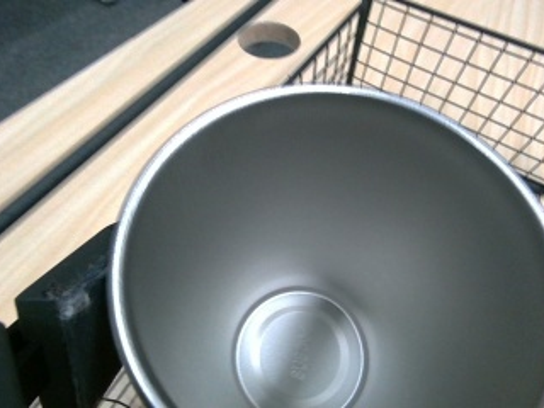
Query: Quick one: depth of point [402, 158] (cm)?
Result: Its depth is about 9.5 cm.
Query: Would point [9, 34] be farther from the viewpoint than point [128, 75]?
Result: Yes
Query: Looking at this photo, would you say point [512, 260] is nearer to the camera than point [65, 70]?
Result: Yes
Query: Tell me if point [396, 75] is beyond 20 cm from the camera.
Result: Yes
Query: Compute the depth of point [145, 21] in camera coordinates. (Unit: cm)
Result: That's 140.7 cm.
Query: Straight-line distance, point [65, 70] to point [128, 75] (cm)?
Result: Around 118.5 cm, point to point.
